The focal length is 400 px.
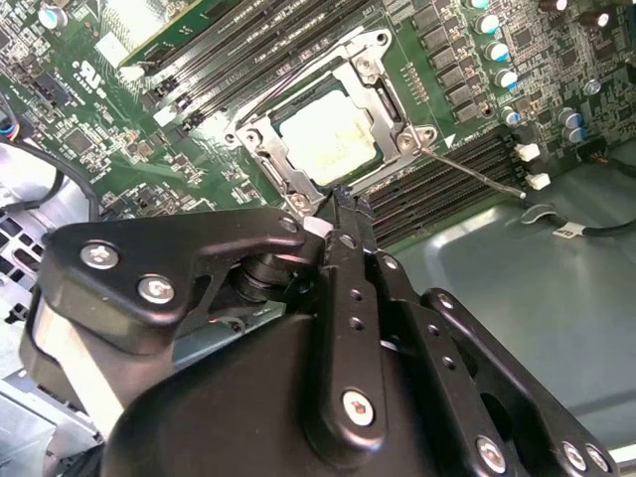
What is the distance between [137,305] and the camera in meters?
0.064

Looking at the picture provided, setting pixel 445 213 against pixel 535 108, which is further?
pixel 445 213

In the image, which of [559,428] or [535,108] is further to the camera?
[535,108]

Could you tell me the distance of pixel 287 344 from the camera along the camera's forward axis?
77 millimetres

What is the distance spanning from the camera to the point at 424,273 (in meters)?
0.235

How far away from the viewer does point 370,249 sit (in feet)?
0.421

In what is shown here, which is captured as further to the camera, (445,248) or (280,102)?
(445,248)

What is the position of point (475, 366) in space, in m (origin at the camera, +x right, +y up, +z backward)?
(0.041, -0.034, -0.101)

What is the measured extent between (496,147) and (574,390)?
0.128 m

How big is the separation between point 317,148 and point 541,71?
11.9 centimetres

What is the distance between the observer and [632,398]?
0.441ft

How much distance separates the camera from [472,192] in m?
0.233

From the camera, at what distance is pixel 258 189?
23.6cm

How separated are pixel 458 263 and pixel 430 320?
144mm

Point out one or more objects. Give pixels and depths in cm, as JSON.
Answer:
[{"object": "cpu cover", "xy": [387, 80], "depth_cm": 19.5}, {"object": "thin metal locking lever", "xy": [465, 169], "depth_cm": 22.3}]

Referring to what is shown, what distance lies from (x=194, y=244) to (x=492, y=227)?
0.201 metres

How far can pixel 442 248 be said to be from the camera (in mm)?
246

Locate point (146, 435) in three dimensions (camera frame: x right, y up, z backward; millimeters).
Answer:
(-22, -26, -51)
